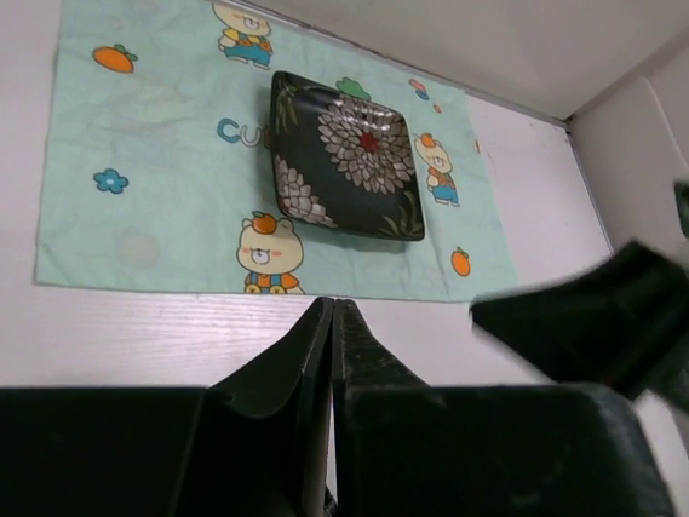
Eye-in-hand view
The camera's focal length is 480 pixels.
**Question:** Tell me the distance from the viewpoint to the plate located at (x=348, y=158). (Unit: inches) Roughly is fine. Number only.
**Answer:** 22

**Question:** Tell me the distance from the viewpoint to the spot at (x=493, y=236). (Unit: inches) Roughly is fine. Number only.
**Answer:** 26

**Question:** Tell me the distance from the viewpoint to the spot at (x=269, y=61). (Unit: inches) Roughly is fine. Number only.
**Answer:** 22

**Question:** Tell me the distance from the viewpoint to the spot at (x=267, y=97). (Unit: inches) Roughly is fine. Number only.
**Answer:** 21

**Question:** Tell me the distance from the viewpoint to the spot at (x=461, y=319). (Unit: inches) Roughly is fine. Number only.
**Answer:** 22

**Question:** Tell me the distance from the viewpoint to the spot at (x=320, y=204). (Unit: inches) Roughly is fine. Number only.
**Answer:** 20

